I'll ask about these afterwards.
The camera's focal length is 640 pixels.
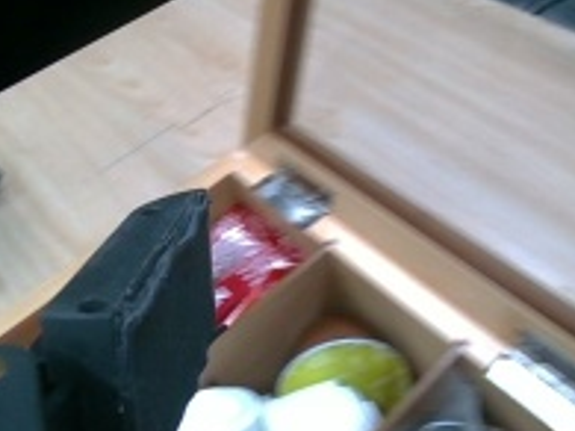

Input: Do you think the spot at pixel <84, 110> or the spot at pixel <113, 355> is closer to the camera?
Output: spot at pixel <113, 355>
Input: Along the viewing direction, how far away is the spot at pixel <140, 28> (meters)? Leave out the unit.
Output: 0.555
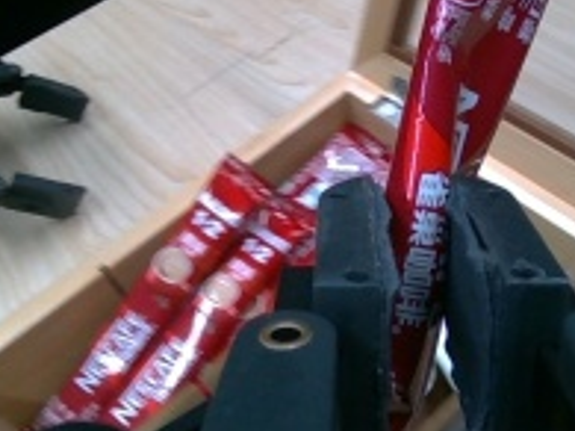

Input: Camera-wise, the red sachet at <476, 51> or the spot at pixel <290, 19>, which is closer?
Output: red sachet at <476, 51>
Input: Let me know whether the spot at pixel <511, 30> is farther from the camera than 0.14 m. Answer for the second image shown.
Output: no
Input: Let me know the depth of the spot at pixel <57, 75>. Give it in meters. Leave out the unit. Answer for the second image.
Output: 0.483
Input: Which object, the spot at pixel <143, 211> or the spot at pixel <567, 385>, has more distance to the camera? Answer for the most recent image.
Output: spot at pixel <143, 211>
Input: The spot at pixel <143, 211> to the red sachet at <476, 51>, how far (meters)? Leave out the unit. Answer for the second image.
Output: 0.317
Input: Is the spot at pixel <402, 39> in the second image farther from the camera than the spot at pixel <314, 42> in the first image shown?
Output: no
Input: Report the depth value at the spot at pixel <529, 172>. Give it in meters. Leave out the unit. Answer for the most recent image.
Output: 0.254
